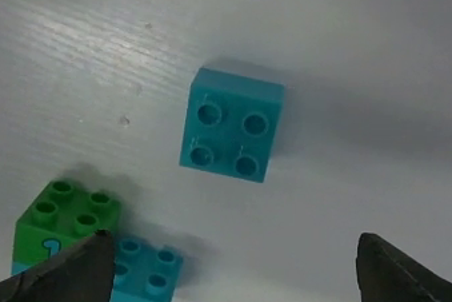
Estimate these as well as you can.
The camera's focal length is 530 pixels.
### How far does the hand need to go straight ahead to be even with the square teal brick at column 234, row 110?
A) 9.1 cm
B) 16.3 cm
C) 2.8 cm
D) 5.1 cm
D) 5.1 cm

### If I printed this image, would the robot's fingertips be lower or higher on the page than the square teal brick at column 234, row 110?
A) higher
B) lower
B) lower

